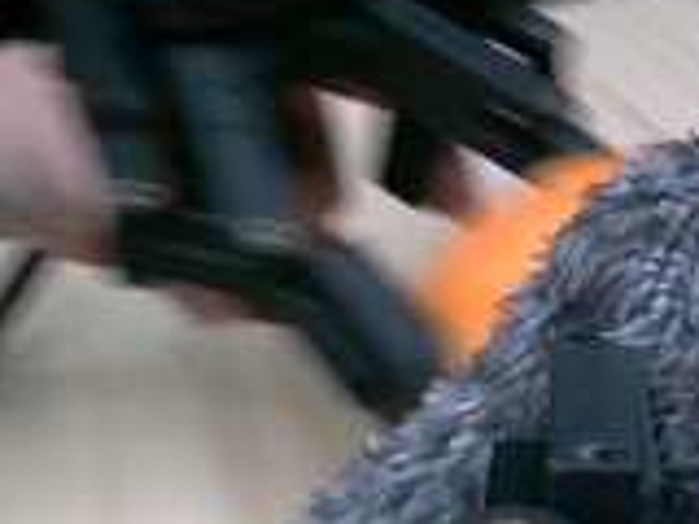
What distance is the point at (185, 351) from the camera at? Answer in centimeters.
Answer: 35.2 centimeters
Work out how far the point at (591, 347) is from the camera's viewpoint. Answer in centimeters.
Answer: 8.9 centimeters
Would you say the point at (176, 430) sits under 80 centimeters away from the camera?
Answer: yes
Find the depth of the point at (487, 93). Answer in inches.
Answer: 7.8 inches
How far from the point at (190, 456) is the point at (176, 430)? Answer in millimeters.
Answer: 14 millimeters
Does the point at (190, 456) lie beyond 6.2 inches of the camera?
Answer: yes
